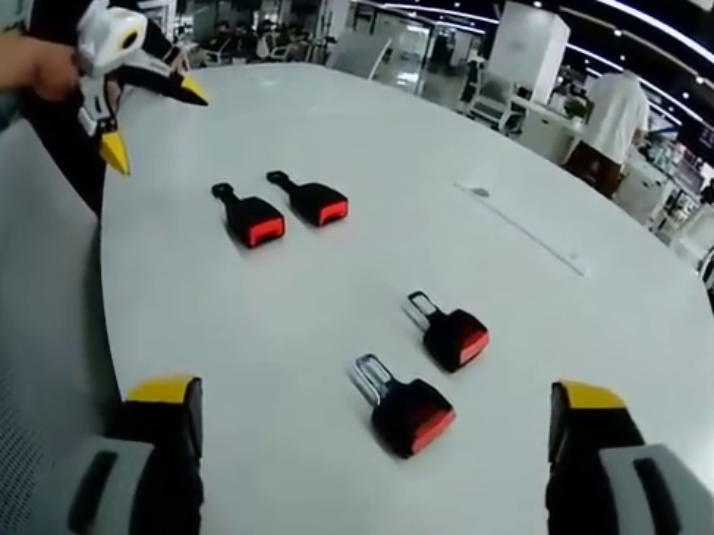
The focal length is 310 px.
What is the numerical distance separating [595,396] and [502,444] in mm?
168

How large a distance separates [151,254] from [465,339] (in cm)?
33.6

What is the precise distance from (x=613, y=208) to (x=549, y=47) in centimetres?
473.8

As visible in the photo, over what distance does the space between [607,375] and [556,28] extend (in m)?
5.67

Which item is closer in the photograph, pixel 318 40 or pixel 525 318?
pixel 525 318

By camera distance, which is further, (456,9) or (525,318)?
(456,9)

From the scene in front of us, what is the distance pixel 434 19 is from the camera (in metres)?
5.10

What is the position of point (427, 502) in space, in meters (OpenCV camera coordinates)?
(0.048, 0.167, 0.169)

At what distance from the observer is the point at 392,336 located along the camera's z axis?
0.907 ft

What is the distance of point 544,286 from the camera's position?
1.194 ft

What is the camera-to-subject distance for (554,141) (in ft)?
8.42

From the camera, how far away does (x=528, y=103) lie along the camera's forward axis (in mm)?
2669

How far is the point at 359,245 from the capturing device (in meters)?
0.36

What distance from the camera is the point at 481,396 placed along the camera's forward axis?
9.44 inches

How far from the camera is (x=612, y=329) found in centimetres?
31.9

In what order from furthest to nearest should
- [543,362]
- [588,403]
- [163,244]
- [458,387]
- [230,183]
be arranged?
[230,183] > [163,244] > [543,362] > [458,387] > [588,403]

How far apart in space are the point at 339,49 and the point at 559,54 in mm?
4570

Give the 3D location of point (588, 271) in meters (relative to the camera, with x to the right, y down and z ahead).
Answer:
(0.384, 0.014, 0.411)

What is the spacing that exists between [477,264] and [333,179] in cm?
25.5

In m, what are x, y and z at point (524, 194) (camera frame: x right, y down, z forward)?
(0.359, -0.153, 0.583)

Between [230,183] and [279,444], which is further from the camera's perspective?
[230,183]

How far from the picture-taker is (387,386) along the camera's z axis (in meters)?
0.23

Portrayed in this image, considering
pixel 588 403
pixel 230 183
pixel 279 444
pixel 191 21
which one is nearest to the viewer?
pixel 588 403
